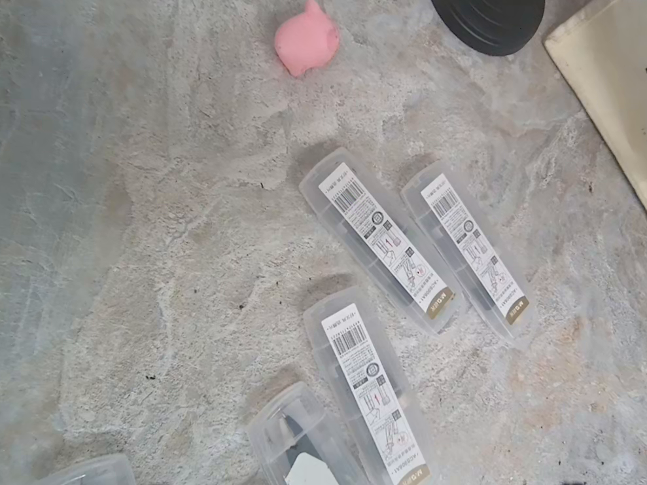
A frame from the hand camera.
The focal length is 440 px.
Input: Give the depth of the pink pig toy at pixel (306, 40) relative to the camera. Measure in millimetres. Leave out the unit.
Output: 275
Input: With the gripper opened to 21mm, will the pink pig toy at pixel (306, 40) fit between the fingers?
Output: No
